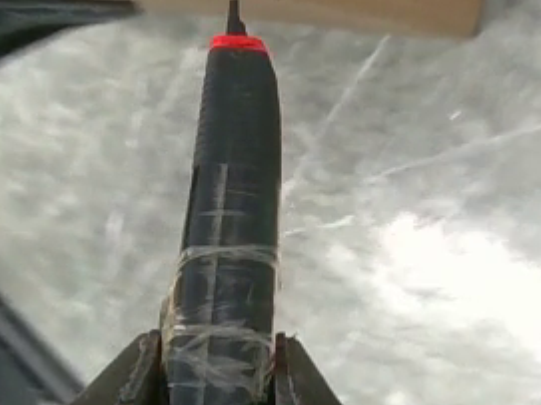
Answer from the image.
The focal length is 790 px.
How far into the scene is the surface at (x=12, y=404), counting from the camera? 60.4 cm
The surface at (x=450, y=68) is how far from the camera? 31.4 cm
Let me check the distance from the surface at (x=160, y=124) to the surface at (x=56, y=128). 12.3 cm
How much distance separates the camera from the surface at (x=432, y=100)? 32.0 cm
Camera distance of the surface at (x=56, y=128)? 54.3 cm
